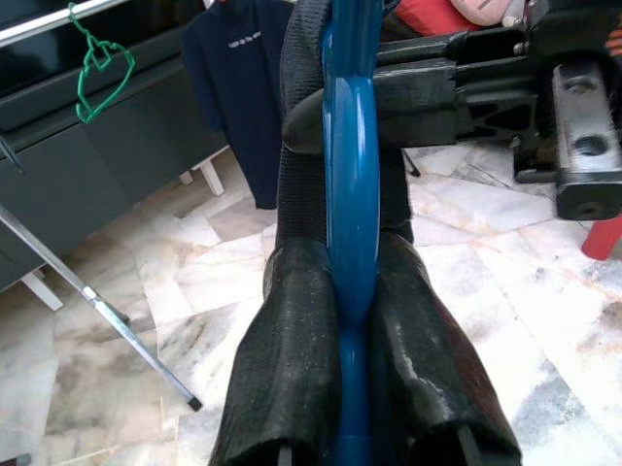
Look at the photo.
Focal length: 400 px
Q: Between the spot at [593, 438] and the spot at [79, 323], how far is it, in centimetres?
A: 138.7
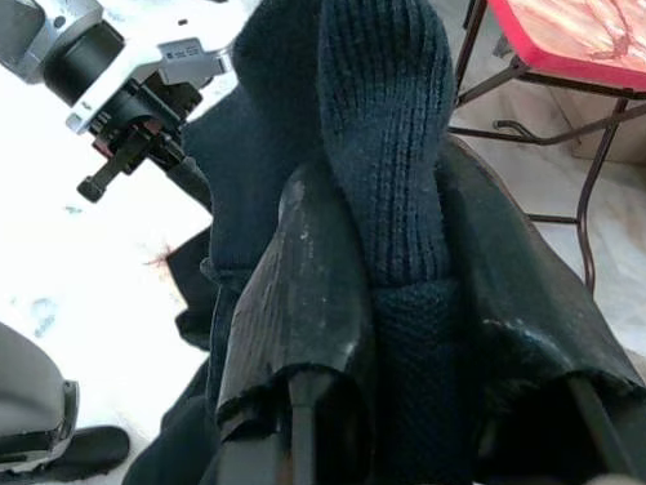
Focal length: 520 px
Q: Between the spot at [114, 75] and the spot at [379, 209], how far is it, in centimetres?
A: 23.4
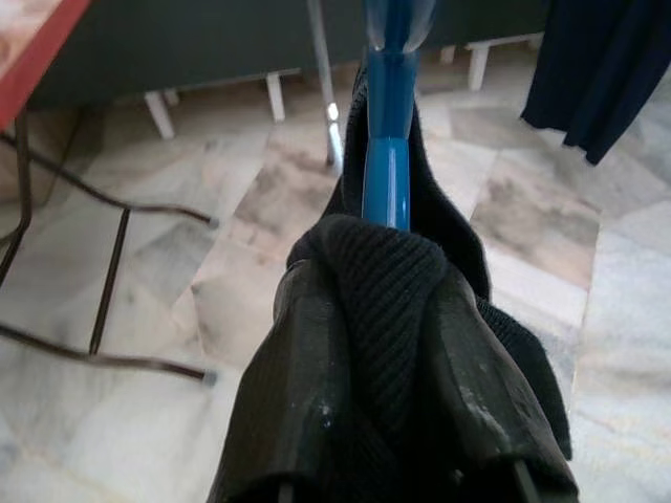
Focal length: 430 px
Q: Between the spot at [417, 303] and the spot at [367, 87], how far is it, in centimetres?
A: 6.3
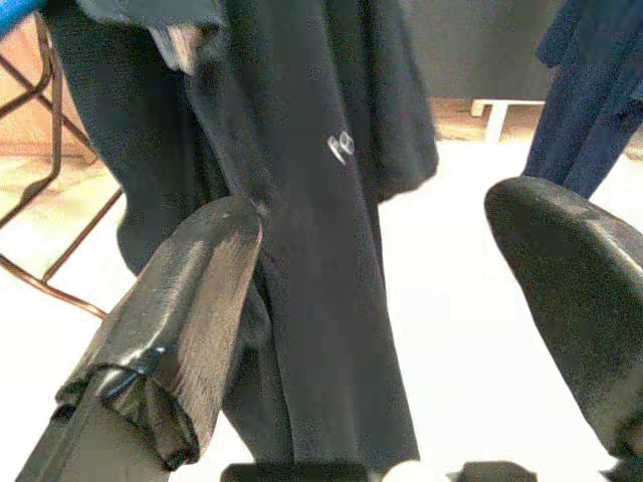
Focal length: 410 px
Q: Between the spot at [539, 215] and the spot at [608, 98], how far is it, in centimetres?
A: 93.0
